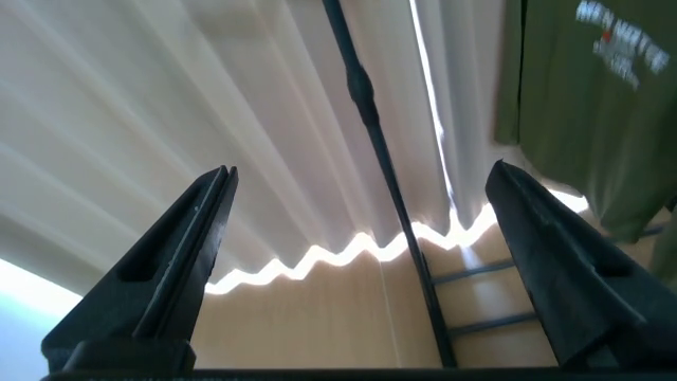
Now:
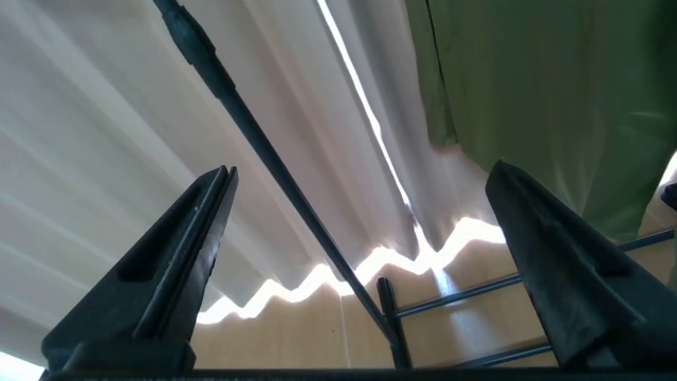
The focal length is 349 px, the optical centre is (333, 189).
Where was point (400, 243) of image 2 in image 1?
[435, 221]
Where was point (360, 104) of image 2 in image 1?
[430, 112]
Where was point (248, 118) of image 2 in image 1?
[381, 137]
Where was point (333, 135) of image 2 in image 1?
[399, 133]
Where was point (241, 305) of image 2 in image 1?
[291, 266]
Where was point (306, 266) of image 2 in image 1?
[350, 234]
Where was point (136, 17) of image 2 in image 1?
[265, 35]
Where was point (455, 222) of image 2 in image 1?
[483, 207]
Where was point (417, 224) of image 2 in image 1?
[453, 207]
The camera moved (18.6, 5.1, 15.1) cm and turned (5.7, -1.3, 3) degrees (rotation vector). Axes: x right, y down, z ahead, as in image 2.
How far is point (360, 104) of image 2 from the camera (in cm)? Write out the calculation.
Match in image 1: (430, 112)
Lens distortion: small
With the camera's turn undone = (430, 112) rotated by (-5.7, 1.3, -3) degrees = (434, 142)
Disparity in x = 434 − 360 = 74 px
Pixels from centre = 434 − 333 = 101 px
Depth = (focal length × move right − pixels from centre × move ahead) / disparity = (349 × 18.6 − 101 × 15.1) / 74 = (6491.4 − 1525.1) / 74 = 4966.3 / 74 = 67.1 cm
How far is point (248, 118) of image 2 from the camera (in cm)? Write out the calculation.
Match in image 1: (381, 137)
Lens distortion: small
With the camera's turn undone = (381, 137) rotated by (-5.7, 1.3, -3) degrees = (387, 169)
Disparity in x = 387 − 248 = 139 px
Pixels from centre = 387 − 333 = 54 px
Depth = (focal length × move right − pixels from centre × move ahead) / disparity = (349 × 18.6 − 54 × 15.1) / 139 = (6491.4 − 815.4) / 139 = 5676 / 139 = 40.8 cm
